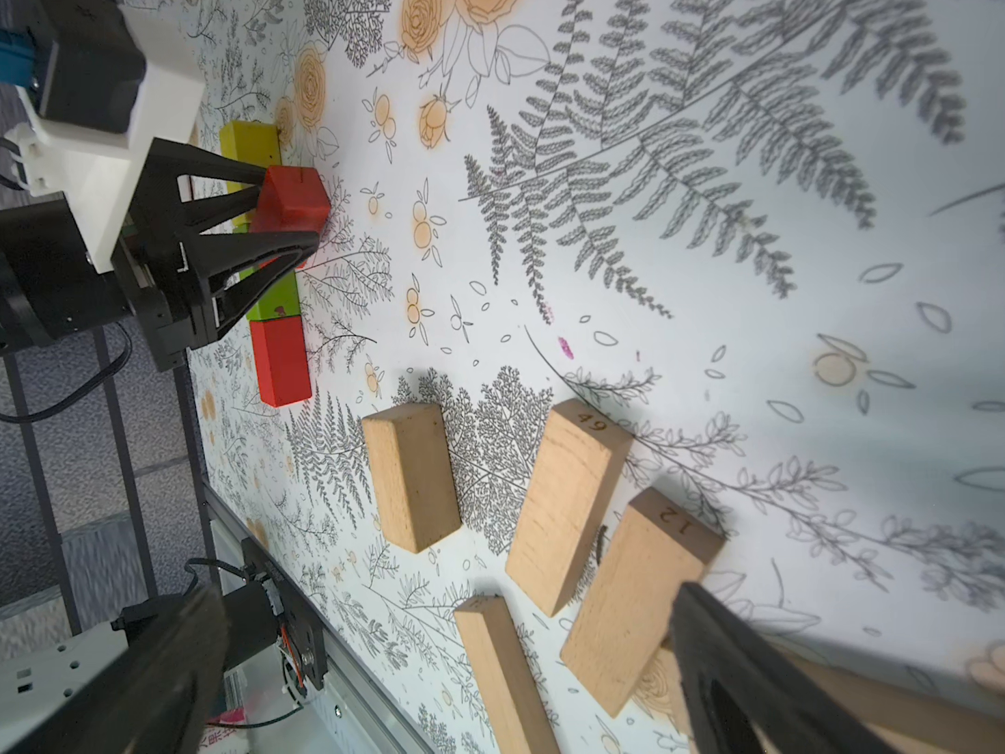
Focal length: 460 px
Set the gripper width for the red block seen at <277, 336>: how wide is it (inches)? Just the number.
1.4
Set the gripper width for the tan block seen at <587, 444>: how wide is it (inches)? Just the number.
1.0
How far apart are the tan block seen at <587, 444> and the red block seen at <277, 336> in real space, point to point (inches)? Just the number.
9.5
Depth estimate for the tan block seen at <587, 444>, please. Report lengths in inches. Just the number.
5.8
